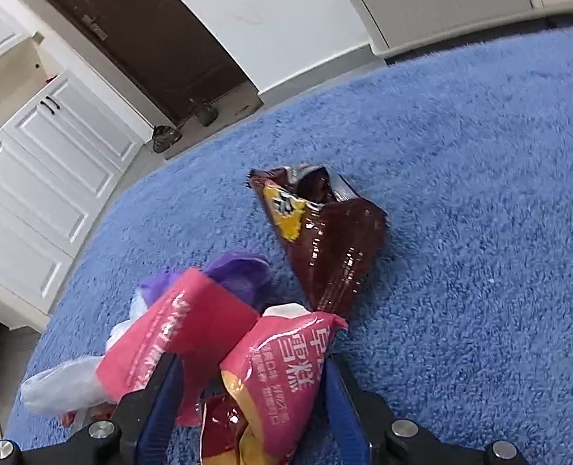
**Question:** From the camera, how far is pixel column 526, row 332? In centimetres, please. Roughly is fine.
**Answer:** Approx. 9 cm.

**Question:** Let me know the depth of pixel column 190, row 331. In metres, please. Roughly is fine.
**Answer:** Approx. 0.13 m.

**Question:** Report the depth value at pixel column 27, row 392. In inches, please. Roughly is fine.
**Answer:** Approx. 5 in.

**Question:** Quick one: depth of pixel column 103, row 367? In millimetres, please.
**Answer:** Approx. 138 mm.

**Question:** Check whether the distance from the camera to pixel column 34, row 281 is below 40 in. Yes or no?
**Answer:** No.

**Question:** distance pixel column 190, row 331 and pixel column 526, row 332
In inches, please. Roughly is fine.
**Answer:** Approx. 5 in.

